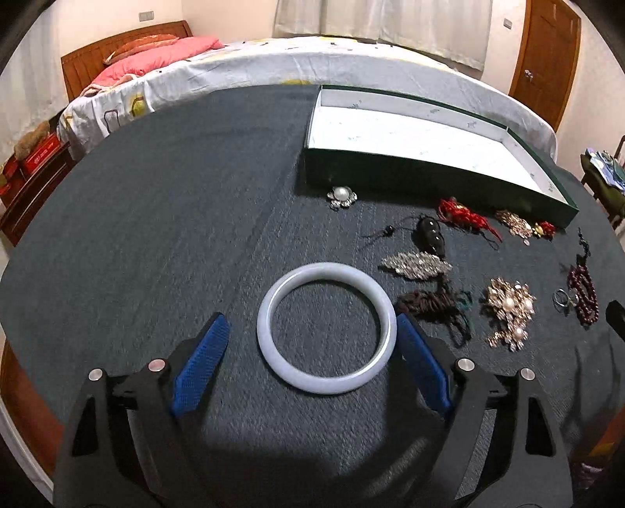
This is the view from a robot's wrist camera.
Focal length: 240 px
> In this picture, how far from the camera is the dark cloth table @ (175,234)?
The dark cloth table @ (175,234) sits about 6.1in away.
> How much distance separates the camera from the silver leaf brooch @ (416,266)?
Maybe 5.4in.
> What distance is the pearl flower pin @ (341,195) from the camera at?
About 6.7in.
> Camera-to-surface at (252,204) range?
It's roughly 6.8in from the lens.
> So how far away from us is the green tray @ (390,178) in this picture?
About 6.6in.
> Tell me the distance from the viewpoint to the gold pearl brooch @ (508,312).
Somewhere near 4.3in.
